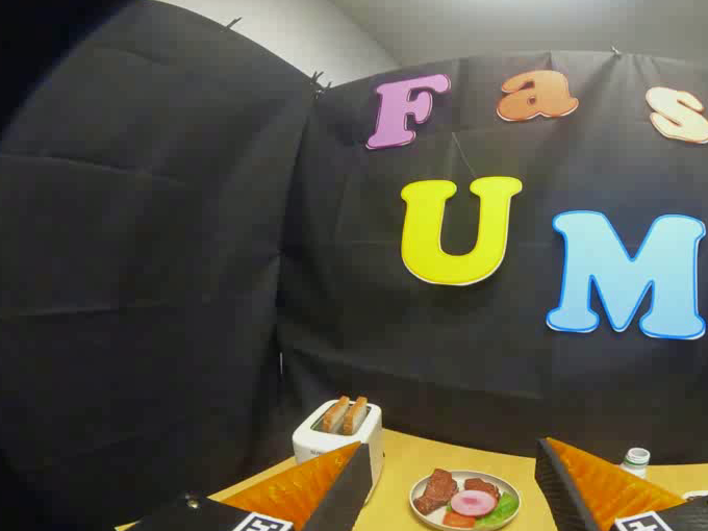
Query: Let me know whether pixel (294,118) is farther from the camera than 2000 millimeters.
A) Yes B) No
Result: B
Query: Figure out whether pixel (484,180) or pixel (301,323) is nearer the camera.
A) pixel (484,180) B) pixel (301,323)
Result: A
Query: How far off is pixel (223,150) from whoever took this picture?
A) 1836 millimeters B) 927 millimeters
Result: B
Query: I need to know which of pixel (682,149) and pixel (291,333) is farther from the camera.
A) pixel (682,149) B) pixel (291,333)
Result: B
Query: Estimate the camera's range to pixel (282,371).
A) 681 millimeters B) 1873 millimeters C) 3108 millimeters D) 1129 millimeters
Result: D
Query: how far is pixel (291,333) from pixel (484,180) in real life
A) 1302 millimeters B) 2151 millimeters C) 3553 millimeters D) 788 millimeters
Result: D
